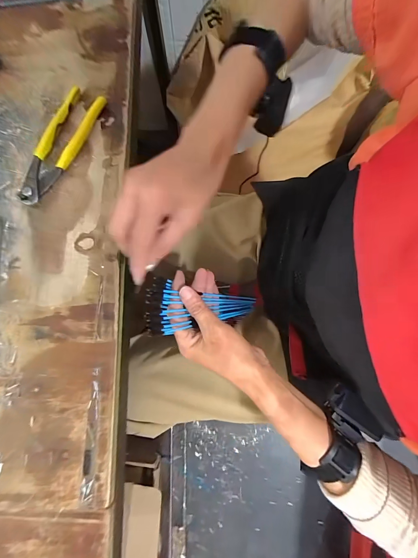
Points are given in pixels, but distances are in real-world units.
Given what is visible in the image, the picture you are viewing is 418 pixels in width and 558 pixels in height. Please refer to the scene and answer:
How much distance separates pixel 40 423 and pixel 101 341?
103 mm

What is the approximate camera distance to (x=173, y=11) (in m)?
0.702

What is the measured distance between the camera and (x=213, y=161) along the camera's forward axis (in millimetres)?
244

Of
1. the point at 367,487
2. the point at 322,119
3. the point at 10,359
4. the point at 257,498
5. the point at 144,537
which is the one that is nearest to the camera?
the point at 367,487

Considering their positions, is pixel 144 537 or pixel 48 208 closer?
pixel 48 208

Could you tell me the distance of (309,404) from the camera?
11.35 inches

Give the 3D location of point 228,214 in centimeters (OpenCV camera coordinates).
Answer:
(3.0, -9.8, 41.0)

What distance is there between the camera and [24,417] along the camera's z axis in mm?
283

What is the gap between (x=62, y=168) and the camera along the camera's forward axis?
332 millimetres

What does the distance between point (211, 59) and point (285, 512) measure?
4.802 feet

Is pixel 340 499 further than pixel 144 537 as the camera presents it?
No

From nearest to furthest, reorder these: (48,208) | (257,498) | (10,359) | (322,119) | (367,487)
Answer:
(367,487) → (10,359) → (48,208) → (322,119) → (257,498)

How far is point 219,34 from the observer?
66.9 centimetres

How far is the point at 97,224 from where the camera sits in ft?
1.055

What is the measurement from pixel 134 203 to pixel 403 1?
24.4cm

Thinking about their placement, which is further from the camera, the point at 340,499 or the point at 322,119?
the point at 322,119

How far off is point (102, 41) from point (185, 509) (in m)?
1.312

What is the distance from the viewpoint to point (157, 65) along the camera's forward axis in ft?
2.571

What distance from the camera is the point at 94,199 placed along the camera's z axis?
0.329m

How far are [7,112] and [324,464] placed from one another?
561 mm

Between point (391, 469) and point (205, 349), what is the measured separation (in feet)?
0.765

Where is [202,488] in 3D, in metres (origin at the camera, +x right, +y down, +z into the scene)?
(-0.022, 0.762, 0.973)

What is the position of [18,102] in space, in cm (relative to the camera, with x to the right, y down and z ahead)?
(-25.6, -23.7, 35.9)
